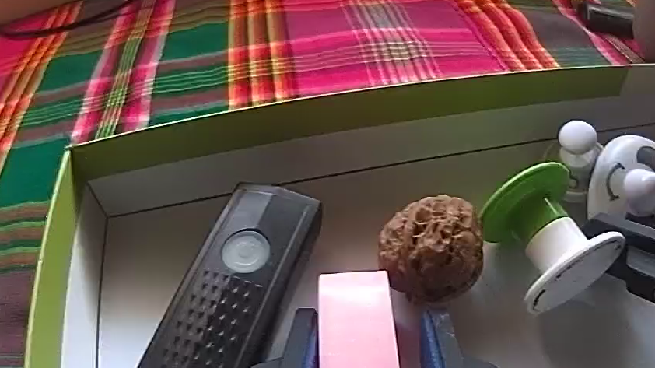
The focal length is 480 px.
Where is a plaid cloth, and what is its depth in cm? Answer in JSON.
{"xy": [356, 21], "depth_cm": 23.4}
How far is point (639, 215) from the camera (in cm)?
13.5
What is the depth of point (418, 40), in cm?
22.3
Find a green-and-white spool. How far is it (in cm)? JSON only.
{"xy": [541, 228], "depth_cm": 12.5}
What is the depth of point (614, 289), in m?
0.14
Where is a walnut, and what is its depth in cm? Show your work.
Pixel: (432, 247)
Edges: (377, 250), (483, 250)
Size in pixels = 483 − 377 = 106 px
True size ≈ 2.8 cm
Depth = focal length × true size ÷ size in pixels = 480 × 2.8 ÷ 106 = 12.7 cm
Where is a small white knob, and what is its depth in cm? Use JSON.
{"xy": [577, 141], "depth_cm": 14.7}
